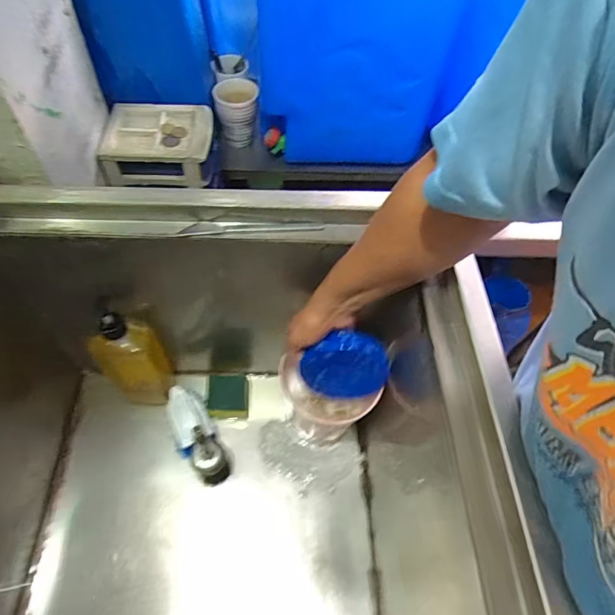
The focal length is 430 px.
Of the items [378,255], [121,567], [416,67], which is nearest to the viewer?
[378,255]

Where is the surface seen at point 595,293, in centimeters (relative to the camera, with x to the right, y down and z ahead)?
(13.9, -0.7, 21.6)

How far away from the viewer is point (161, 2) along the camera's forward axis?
0.68 meters

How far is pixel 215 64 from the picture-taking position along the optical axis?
893mm

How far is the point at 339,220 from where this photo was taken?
50.7cm

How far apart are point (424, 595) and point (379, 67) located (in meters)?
0.84

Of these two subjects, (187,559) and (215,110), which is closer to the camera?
(187,559)

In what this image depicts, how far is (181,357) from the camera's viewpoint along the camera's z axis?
0.83 metres

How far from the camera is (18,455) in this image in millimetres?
705

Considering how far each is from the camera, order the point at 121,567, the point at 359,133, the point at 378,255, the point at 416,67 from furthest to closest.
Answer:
the point at 359,133 > the point at 416,67 > the point at 121,567 > the point at 378,255

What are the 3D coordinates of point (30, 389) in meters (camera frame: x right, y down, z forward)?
(-0.480, 0.141, 0.726)

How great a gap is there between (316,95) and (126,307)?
477 millimetres

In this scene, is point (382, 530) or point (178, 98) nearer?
point (382, 530)

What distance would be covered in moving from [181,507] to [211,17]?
110.2cm

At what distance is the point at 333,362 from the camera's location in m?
0.57

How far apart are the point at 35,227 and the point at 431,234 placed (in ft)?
1.42

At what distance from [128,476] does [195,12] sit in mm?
806

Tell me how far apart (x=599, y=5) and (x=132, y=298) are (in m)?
0.61

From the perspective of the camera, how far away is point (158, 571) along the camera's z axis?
658 mm

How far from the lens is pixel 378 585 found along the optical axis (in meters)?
0.67

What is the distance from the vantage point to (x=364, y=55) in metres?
0.69

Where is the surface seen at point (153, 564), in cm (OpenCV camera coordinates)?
(-23.9, 39.8, 66.2)

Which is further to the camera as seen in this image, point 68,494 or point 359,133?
point 359,133
